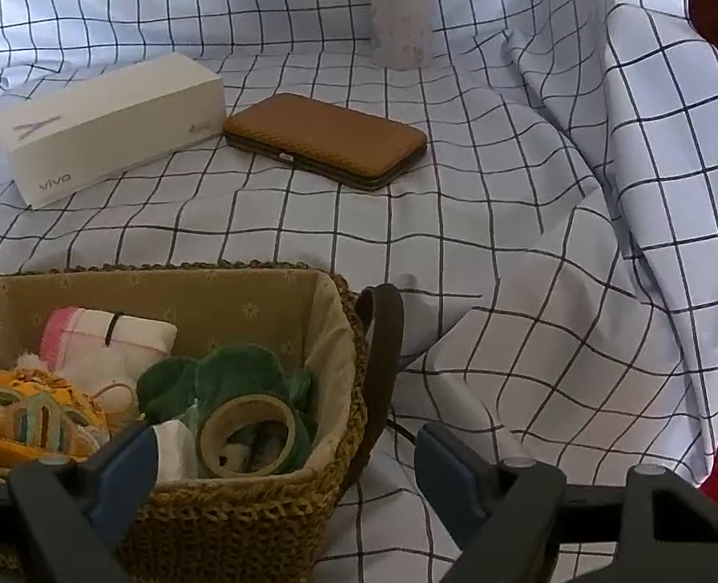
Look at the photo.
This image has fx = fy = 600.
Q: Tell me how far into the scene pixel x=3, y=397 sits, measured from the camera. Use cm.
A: ~21.5 centimetres.
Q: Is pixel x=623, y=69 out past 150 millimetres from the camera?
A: Yes.
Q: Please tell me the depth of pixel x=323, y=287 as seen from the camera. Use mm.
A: ~330 millimetres.
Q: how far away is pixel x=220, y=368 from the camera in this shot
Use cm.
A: ~28.2 centimetres.
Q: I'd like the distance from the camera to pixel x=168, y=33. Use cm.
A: ~60.2 centimetres.
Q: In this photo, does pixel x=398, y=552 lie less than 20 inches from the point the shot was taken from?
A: Yes.
